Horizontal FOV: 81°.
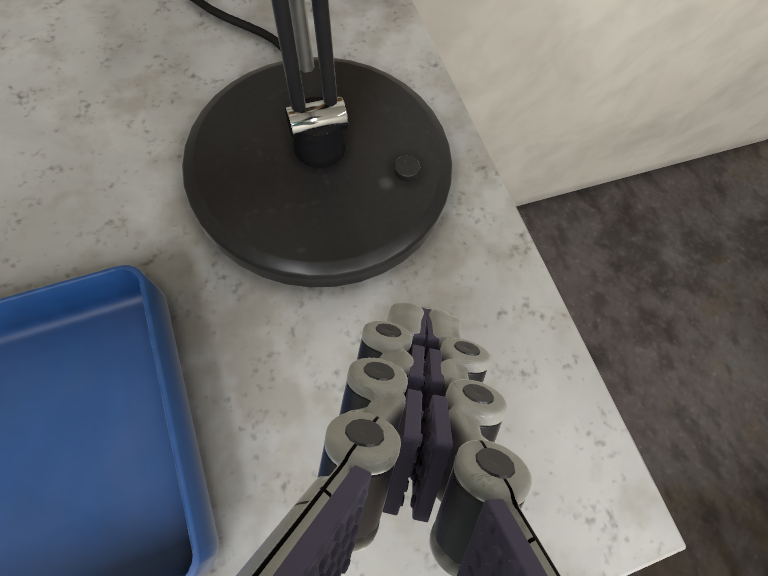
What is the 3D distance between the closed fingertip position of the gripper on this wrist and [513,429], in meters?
0.125

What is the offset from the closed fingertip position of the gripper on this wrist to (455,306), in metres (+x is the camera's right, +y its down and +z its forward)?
(0.031, -0.012, 0.121)

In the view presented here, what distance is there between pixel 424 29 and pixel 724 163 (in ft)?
4.788

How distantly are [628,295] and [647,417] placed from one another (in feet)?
1.026

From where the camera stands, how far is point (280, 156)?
0.901ft

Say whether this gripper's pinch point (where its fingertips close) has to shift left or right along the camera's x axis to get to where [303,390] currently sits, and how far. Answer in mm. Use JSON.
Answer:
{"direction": "left", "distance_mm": 55}

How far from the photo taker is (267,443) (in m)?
0.233

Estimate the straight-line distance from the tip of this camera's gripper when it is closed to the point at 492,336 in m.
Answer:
0.127

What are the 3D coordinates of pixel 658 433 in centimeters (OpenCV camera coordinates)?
(64.7, 34.3, 106.6)

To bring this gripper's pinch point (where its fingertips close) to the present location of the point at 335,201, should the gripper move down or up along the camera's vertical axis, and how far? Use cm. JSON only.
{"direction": "up", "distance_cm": 7.4}

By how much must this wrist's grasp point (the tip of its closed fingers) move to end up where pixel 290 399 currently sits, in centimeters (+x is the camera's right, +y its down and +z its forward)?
(-6.1, 3.7, 9.5)

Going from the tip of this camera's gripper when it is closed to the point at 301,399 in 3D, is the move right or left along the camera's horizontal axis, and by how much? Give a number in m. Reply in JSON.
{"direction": "left", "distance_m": 0.056}

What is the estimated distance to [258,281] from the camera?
0.266 metres

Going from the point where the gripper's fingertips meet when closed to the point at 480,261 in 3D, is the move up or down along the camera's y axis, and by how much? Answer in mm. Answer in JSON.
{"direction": "up", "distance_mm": 39}

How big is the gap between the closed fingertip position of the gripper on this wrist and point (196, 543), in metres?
0.126

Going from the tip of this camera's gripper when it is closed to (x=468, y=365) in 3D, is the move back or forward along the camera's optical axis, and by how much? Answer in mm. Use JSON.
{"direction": "back", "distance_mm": 21}

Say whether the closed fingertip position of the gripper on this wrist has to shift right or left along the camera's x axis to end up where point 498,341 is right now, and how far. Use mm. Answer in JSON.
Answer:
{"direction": "right", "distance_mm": 55}

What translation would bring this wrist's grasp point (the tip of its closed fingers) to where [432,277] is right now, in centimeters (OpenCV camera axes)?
(1.8, -2.9, 12.7)

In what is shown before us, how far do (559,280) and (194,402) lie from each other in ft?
3.667

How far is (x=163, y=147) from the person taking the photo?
297mm
